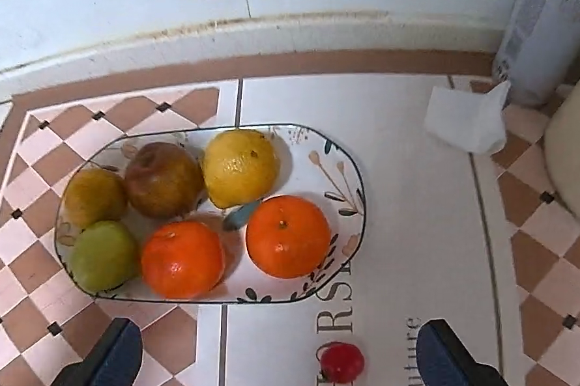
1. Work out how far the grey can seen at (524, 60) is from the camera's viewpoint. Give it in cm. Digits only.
31.9
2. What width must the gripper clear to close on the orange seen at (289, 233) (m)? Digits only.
0.060
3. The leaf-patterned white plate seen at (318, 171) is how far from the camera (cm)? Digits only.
34.5
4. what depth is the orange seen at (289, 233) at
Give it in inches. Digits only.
11.1
